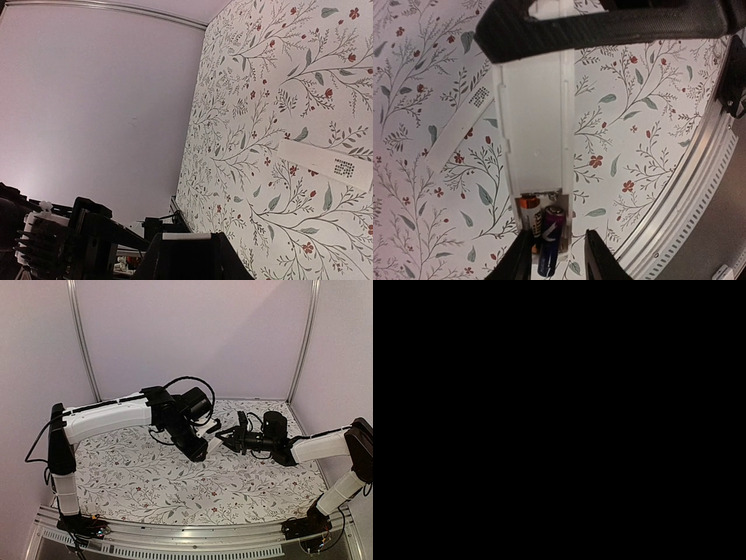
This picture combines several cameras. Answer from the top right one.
- Looking down the gripper's axis, how far ahead of the tips is the flat white cover at (461, 131)?
- In the pointing direction, the distance still to close between the jaws and the flat white cover at (461, 131) is 148 millimeters.
- side-to-side offset of the remote at (537, 117) from fingertips
- The TCP must translate sideways to align with the remote at (537, 117), by 8 millimeters left.
- how do i move the hand so it points straight at the batteries at (552, 233), left/right and up/down
- Centering the claw on the batteries at (552, 233) means moving it 3 millimeters left and 3 millimeters up.
